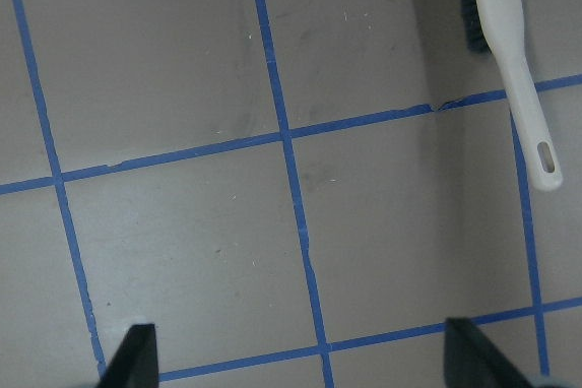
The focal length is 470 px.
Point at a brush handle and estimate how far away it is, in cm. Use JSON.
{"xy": [542, 168], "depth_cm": 40.8}
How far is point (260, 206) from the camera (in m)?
0.50
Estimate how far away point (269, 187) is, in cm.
49.7
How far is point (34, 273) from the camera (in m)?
0.51
